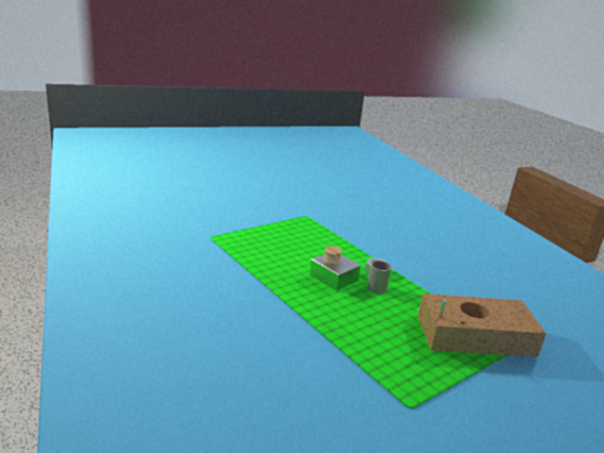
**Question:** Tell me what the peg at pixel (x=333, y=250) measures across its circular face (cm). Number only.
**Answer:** 3.0

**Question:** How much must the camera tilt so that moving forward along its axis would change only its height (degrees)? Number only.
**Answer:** 65

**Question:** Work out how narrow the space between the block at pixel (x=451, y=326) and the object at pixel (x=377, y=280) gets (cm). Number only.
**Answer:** 8.0

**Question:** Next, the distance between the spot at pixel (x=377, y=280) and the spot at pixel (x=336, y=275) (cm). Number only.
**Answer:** 7.4

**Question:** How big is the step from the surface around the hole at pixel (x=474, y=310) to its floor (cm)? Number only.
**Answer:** 2.4

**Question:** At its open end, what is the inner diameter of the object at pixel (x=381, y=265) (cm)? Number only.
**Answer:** 3.2

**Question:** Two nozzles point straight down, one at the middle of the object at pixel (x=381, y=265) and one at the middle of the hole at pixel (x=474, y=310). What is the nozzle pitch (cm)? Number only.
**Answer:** 17.8

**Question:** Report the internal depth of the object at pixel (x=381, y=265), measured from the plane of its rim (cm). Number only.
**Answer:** 4.3

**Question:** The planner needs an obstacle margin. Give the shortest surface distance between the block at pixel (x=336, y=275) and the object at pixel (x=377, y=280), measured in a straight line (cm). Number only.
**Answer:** 2.0

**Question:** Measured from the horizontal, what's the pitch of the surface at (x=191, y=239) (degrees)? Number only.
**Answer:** 0

